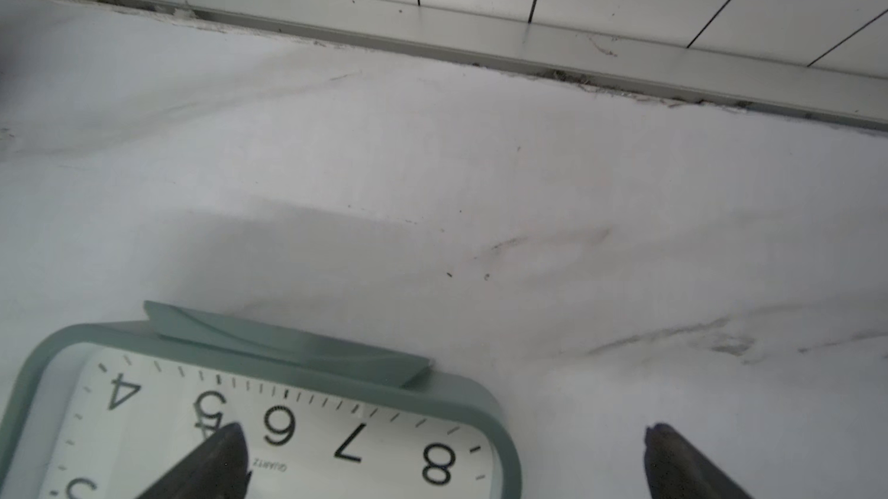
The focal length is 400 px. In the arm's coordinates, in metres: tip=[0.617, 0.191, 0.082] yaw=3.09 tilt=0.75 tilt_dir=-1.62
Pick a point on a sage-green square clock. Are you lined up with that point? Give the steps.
Sage-green square clock: pixel (274, 453)
Going straight down, the gripper lands at: (450, 425)
Error right in the image ≈ -0.053 m
Error up in the image ≈ -0.009 m
Image right, in the arm's axes = (cos(yaw), sin(yaw)) = (cos(3.09), sin(3.09)) = (-0.999, 0.052)
Image up, in the arm's axes = (-sin(yaw), cos(yaw)) = (-0.052, -0.999)
Move = error right * image right + error up * image up = -0.053 * (-0.999, 0.052) + (-0.009) * (-0.052, -0.999) = (0.053, 0.006) m
Target = tip + move = (0.617, 0.191) + (0.053, 0.006) = (0.670, 0.197) m
Length of the move = sqrt(0.053^2 + 0.006^2) = 0.053 m
Lined up (within 0.02 m)? 0.053 >= 0.02, so no
